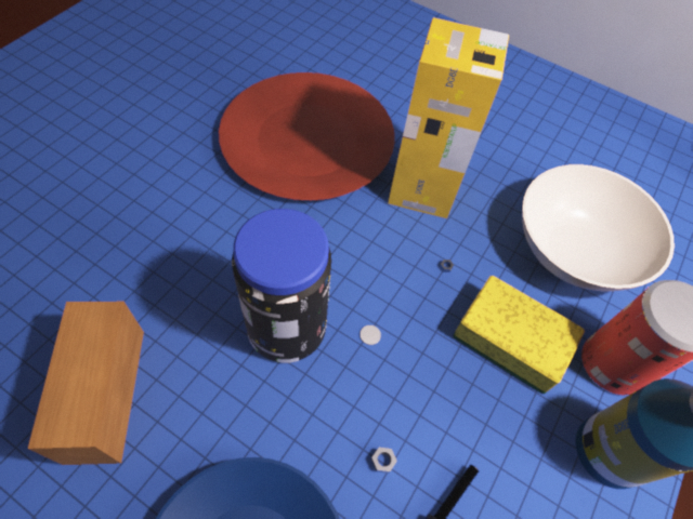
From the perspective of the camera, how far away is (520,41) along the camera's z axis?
0.787 m

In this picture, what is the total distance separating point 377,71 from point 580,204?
0.332 m

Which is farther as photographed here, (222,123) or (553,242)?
(222,123)

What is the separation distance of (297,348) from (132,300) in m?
0.186

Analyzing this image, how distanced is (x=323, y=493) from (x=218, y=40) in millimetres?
626

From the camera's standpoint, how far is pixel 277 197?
24.32 inches

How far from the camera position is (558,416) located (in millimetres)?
503

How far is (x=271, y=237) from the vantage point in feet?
1.327

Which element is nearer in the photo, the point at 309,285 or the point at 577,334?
the point at 309,285

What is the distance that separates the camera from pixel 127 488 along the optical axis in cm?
44.6

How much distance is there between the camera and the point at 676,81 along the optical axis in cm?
70.5

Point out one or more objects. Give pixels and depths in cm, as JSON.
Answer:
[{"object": "block", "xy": [89, 385], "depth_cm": 42.2}, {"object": "sponge", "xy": [519, 335], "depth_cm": 50.3}, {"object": "bolt", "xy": [455, 493], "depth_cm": 44.9}, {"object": "coin", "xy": [370, 334], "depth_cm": 53.2}]

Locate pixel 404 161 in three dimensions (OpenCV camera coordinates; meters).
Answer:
(0.061, -0.104, 0.557)

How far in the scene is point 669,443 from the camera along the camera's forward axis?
14.97 inches

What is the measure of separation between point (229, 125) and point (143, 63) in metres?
0.184

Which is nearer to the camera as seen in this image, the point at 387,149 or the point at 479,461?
the point at 479,461

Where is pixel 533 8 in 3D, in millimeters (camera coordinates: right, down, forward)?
(263, -355, 742)

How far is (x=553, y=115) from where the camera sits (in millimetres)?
723
